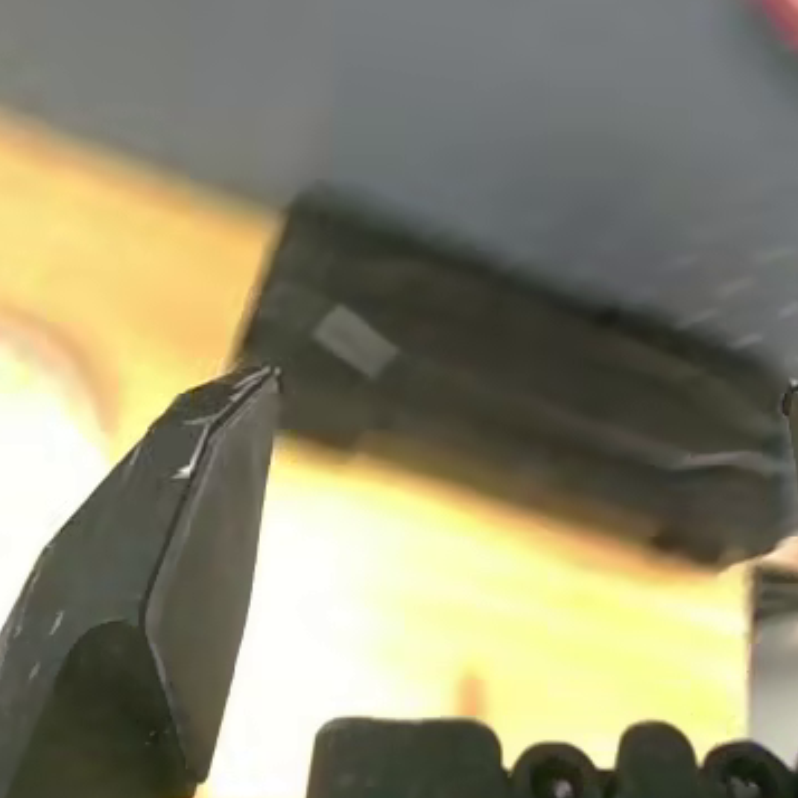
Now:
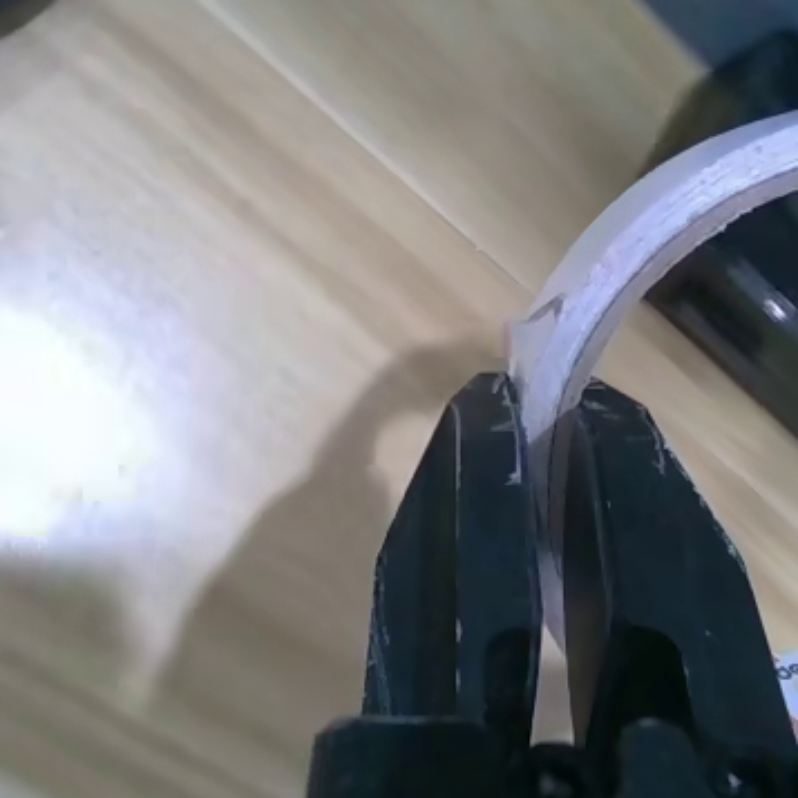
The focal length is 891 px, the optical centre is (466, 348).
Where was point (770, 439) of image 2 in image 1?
[432, 517]
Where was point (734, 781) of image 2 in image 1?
on the gripper
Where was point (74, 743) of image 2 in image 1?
out of view
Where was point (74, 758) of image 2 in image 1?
out of view
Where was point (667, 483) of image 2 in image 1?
on the gripper
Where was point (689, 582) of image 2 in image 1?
on the gripper
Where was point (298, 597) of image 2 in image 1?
out of view
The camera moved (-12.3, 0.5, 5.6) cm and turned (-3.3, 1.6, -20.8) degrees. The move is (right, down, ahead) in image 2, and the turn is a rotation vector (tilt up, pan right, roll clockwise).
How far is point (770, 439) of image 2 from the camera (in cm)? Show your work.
Match in image 1: (432, 517)
Lens distortion: small
With the camera's turn undone = (432, 517) rotated by (3.3, -1.6, 20.8) degrees = (360, 438)
Shift in x = 360 - 770 = -410 px
Pixels from centre = 360 - 466 = -106 px
Depth = (focal length · move right - pixels from centre · move ahead) / shift = (891 · (-12.3) - (-106) · 5.6) / (-410) = (-10959.3 - (-593.6)) / (-410) = -10365.7 / (-410) = 25.3 cm
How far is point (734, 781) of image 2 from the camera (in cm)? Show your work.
Match in image 1: it moves with the camera, so can't triangulate
Depth ≈ 6.3 cm
